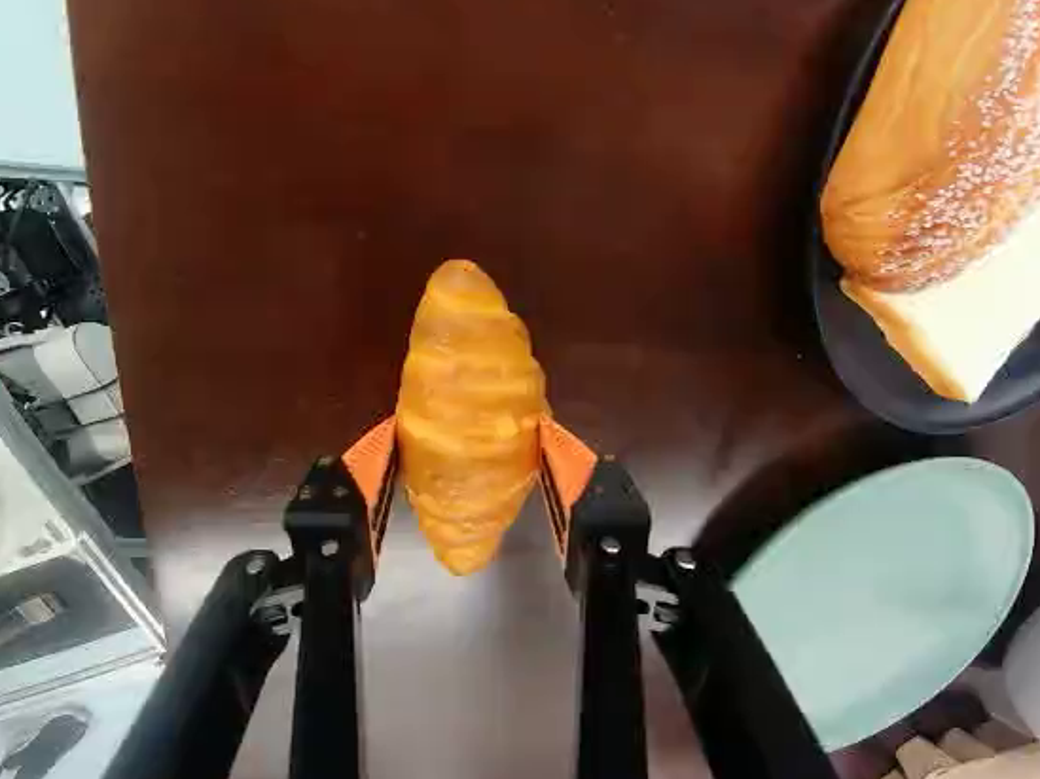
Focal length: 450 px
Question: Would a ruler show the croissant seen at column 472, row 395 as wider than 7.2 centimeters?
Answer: No

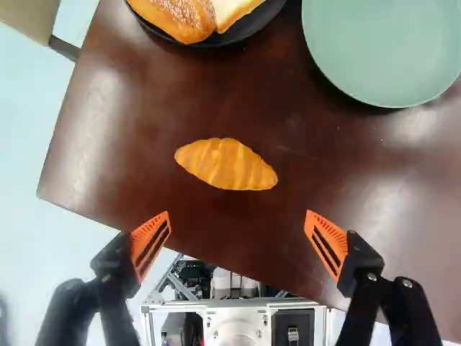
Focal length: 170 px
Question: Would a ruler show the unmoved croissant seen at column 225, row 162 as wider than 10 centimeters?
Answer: No

